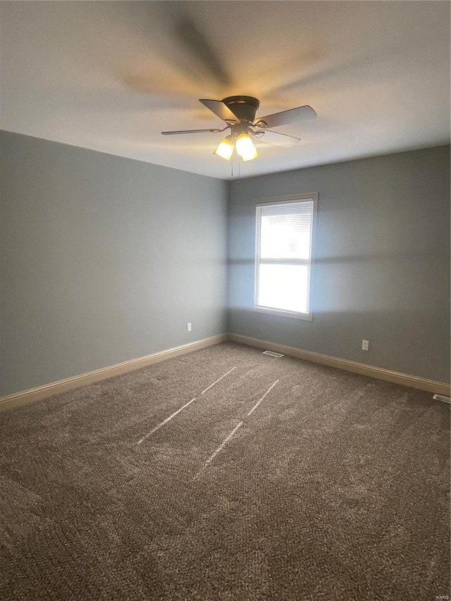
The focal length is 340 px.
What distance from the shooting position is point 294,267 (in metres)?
4.44

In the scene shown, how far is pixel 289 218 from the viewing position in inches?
173

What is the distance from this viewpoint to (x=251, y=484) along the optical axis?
2111mm

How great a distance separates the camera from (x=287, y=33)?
58.7 inches

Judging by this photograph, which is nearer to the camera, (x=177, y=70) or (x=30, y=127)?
(x=177, y=70)

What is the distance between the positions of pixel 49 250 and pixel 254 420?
7.90ft

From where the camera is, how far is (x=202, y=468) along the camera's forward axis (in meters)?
2.25

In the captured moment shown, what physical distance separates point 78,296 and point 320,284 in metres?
2.75

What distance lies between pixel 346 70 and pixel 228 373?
302 centimetres

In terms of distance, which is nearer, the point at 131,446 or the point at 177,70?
the point at 177,70

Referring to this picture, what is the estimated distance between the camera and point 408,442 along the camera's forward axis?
2.56 metres

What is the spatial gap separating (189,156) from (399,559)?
359cm

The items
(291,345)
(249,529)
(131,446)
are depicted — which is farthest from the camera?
(291,345)

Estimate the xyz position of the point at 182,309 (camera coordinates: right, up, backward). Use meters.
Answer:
(-0.58, -0.12, -4.51)

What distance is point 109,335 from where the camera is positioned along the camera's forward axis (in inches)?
147

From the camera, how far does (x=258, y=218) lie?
4.70 meters

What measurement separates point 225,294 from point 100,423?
2.82 m

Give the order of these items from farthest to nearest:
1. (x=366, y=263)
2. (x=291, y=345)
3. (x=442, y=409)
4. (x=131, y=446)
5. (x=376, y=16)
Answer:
(x=291, y=345) → (x=366, y=263) → (x=442, y=409) → (x=131, y=446) → (x=376, y=16)

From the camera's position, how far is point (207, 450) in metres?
2.44

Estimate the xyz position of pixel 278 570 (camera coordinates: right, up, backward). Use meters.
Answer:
(0.25, -1.24, -1.56)

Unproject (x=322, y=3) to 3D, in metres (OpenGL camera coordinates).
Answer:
(0.37, 1.14, -1.30)

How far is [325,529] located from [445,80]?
2549mm

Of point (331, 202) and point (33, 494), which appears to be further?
point (331, 202)
